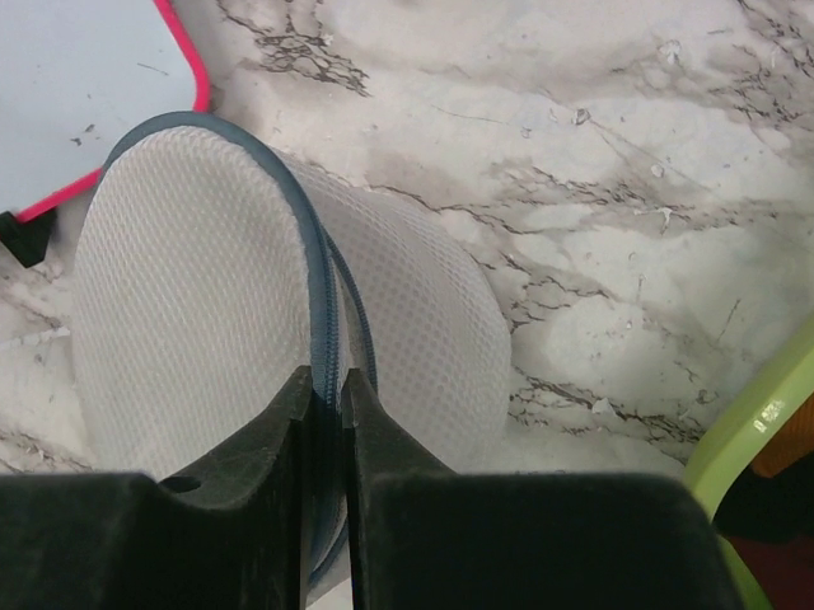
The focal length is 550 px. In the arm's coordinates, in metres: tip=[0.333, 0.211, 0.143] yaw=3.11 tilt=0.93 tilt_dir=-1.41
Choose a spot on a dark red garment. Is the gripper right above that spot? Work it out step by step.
Dark red garment: pixel (812, 575)
Spot straight below the gripper: (405, 353)
Gap right in the image ~ 0.160 m
Gap up in the image ~ -0.084 m
Image right, in the arm's axes = (cos(yaw), sin(yaw)) = (cos(3.11), sin(3.11)) = (-1.000, 0.032)
Image up, in the arm's axes = (-sin(yaw), cos(yaw)) = (-0.032, -1.000)
Move = gap right * image right + gap up * image up = 0.160 * (-1.000, 0.032) + (-0.084) * (-0.032, -1.000) = (-0.157, 0.089) m
Target = tip + move = (0.333, 0.211) + (-0.157, 0.089) = (0.176, 0.300) m
Length of the move = sqrt((-0.157)**2 + 0.089**2) = 0.180 m
Lined up (within 0.02 m)? 0.180 >= 0.02, so no
